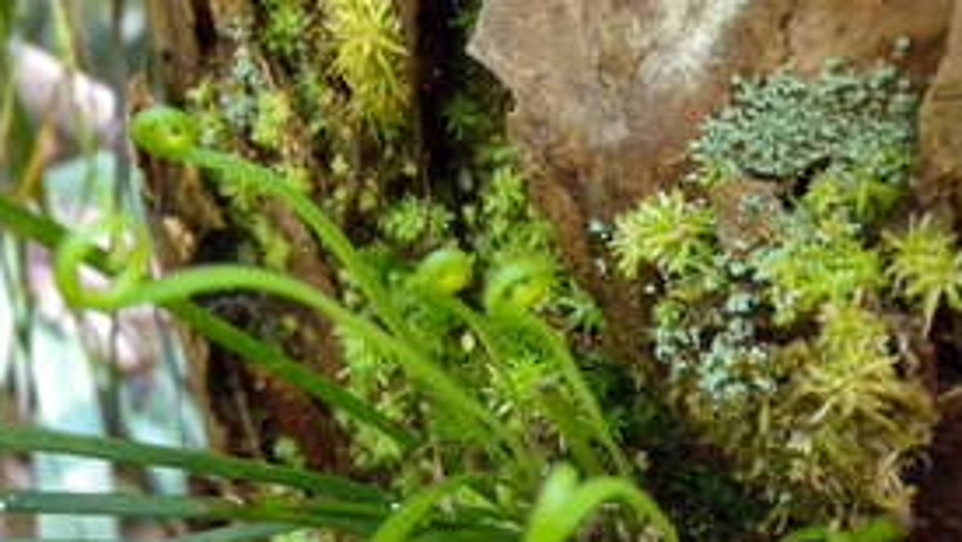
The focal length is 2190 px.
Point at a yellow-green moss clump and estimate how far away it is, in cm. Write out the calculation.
Location: (802, 288)
Opposite edges: (788, 75), (816, 515)
Size in the image = √((816 - 788)² + (515 - 75)²) = 441 px
Real size ≈ 5.0 cm
Depth = focal length × real size / size in the image = 2190 × 5.0 / 441 = 24.8 cm
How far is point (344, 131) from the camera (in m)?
0.288
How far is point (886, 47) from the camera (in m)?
0.239
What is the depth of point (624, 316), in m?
0.264
